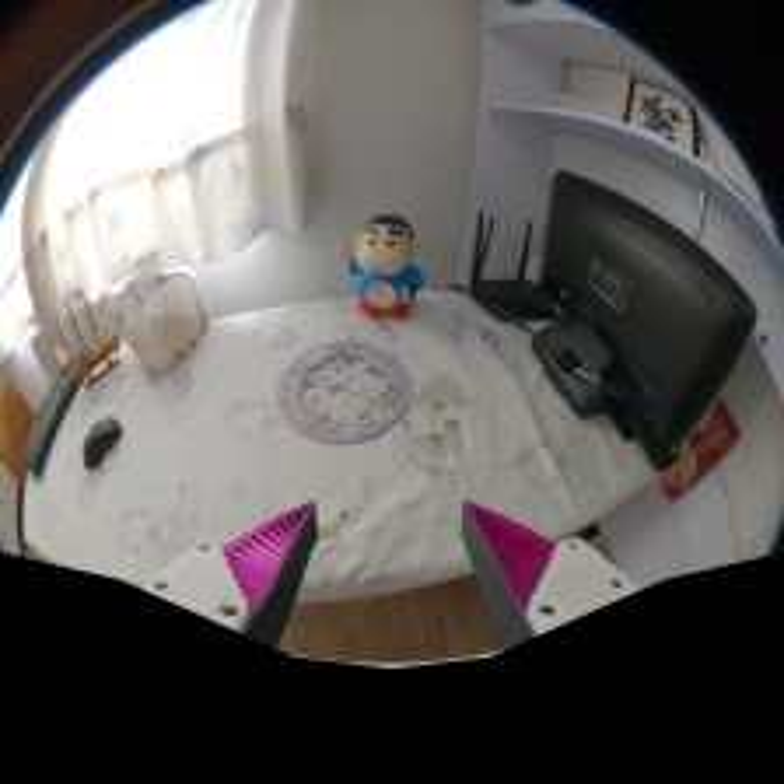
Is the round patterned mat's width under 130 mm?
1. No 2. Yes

1

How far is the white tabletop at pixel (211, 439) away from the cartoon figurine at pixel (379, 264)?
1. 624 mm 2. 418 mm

2

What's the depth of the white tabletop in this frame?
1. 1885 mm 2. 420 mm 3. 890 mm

2

